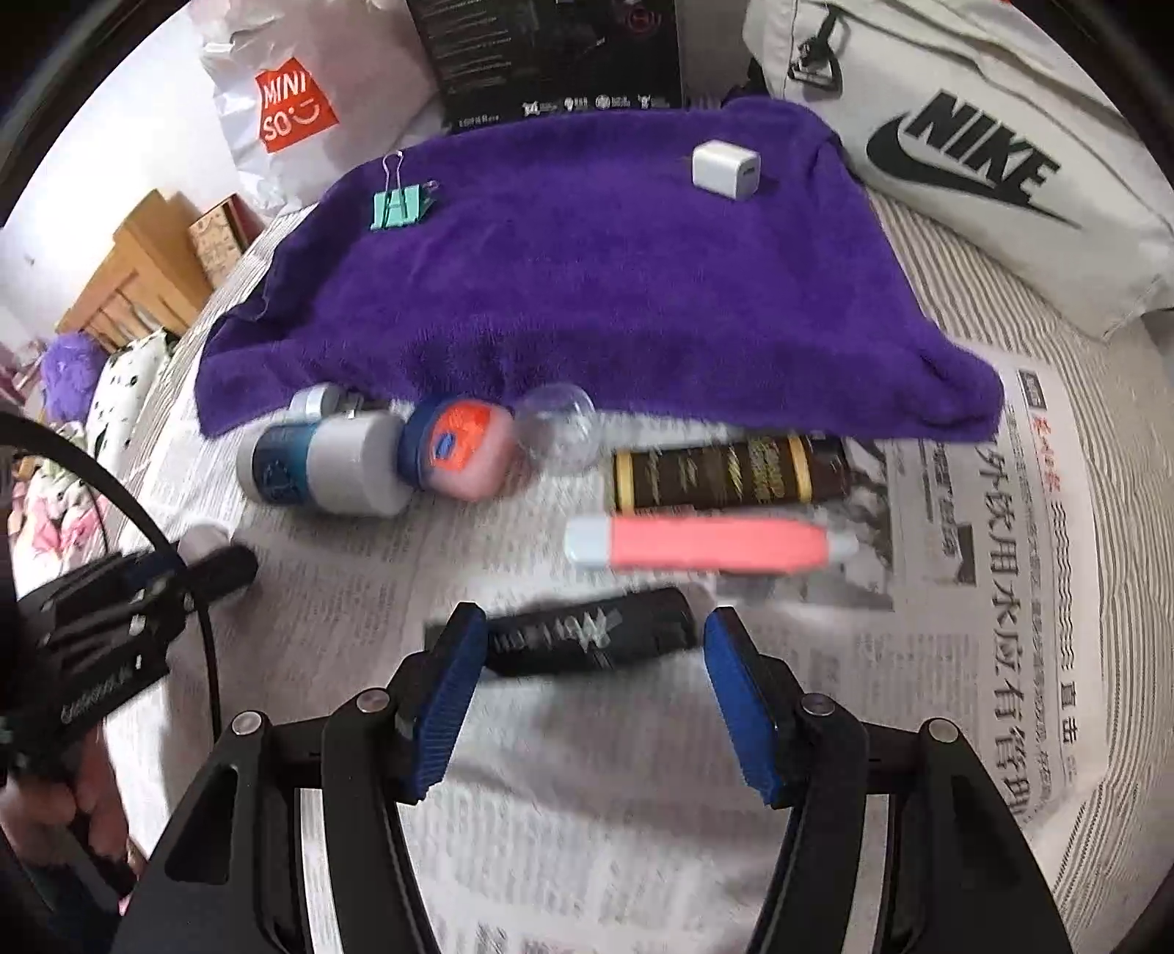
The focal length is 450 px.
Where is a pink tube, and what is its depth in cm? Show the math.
Position in the image: (704, 545)
Edge pixels: (711, 516), (711, 573)
Apparent size = 573 − 516 = 57 px
Actual size ≈ 1.6 cm
Depth = focal length × actual size / apparent size = 450 × 1.6 / 57 = 12.6 cm
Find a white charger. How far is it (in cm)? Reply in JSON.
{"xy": [726, 169], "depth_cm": 18.3}
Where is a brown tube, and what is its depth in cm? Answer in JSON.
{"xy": [726, 473], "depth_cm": 13.3}
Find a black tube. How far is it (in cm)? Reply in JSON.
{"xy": [587, 632], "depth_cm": 11.9}
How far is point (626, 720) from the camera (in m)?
0.117
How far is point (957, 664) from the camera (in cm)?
10.3
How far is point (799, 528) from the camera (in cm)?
12.2
